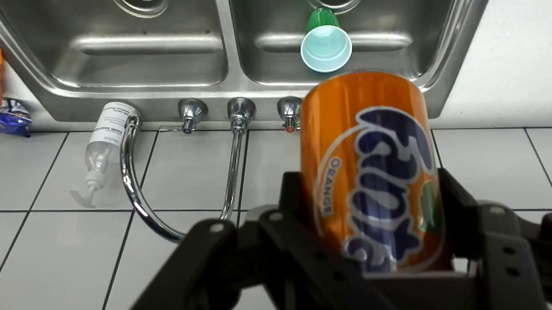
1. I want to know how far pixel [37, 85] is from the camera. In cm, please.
~75.6 centimeters
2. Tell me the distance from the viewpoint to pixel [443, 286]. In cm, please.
~9.0 centimeters
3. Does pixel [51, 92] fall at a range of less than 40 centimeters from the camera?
No
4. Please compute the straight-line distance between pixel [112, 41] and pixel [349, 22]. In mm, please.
~492 millimeters
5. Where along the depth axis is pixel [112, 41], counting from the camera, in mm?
~796 millimeters
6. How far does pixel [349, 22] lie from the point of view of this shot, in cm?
~74.7 centimeters
